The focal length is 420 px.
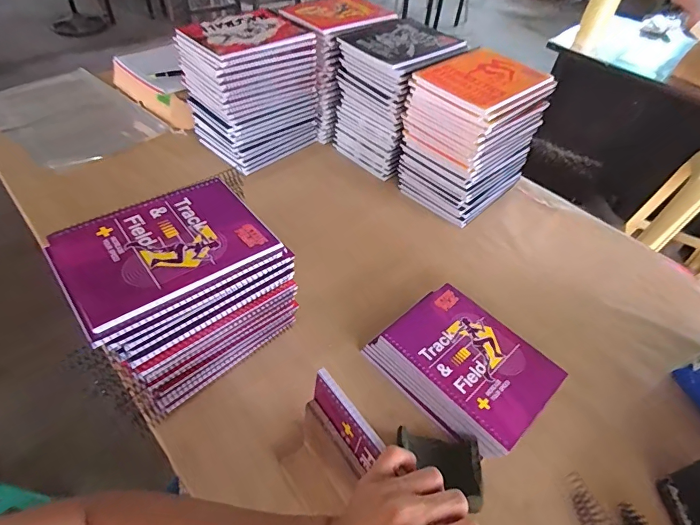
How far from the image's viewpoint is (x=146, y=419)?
49.7 cm

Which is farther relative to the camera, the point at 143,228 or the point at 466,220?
the point at 466,220

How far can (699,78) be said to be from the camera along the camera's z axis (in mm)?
1909

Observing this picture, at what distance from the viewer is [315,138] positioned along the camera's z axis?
100.0cm

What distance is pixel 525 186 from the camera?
91.4 cm

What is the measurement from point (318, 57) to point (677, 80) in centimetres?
198.8

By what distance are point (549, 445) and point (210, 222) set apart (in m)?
0.51

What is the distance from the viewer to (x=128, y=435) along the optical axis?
4.890 ft

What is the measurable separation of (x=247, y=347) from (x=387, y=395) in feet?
0.65

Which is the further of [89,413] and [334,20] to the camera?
[89,413]

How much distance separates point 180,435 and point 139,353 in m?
0.14

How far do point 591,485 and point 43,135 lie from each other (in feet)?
4.03

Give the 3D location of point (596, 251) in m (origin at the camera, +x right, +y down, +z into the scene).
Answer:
(0.457, -0.020, 0.772)

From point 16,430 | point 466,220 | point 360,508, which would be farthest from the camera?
point 16,430

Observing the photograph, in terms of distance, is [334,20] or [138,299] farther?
[334,20]

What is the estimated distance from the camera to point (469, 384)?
1.749 ft

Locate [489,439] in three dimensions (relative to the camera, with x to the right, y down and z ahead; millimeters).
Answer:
(166, 209, 493)

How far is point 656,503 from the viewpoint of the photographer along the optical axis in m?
0.48

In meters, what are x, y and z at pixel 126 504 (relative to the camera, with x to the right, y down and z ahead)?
(-0.193, 0.209, 0.360)

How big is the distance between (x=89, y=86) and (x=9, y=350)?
1244 mm

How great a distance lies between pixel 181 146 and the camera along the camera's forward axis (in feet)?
3.24

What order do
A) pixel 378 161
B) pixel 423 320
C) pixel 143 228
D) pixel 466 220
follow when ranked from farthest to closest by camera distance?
pixel 378 161
pixel 466 220
pixel 423 320
pixel 143 228

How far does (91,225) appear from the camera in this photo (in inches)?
18.65
